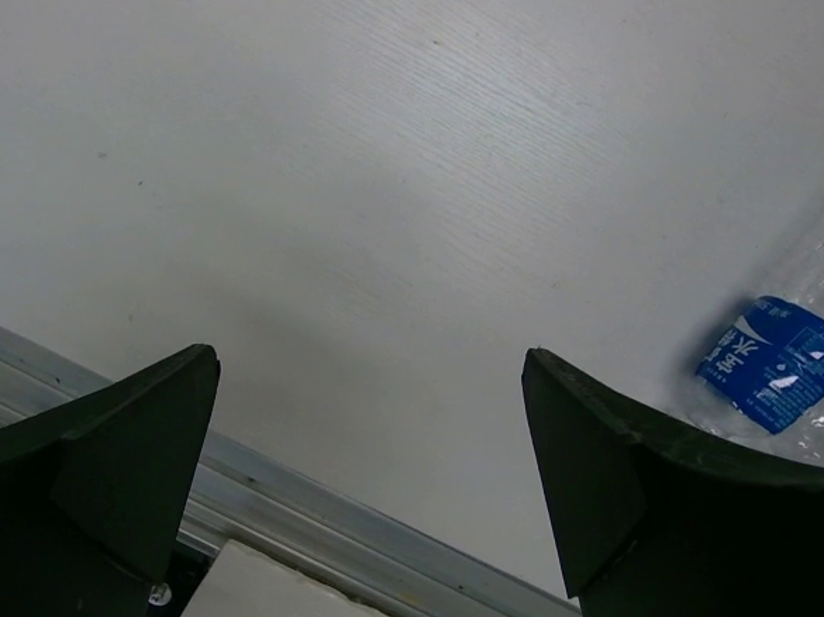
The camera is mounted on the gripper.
[request] What left-right shift would put the TCP in line with the metal rail at (299, 496), in centimetres?
[reply] left by 5.7
[request] Along the tool's pointing axis, how far past the tip is the metal rail at (299, 496), in centimetres? Leave out the unit.
[reply] 5.7
